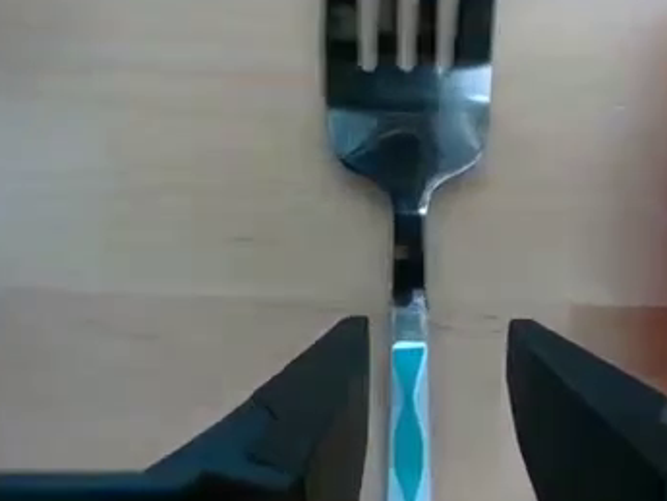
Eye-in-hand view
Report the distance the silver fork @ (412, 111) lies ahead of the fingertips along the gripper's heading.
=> 1.1 centimetres.
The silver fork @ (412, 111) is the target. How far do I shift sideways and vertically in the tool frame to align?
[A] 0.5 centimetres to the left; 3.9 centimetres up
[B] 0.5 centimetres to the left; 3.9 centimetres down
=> A
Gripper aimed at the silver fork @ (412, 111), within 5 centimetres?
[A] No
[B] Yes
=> B
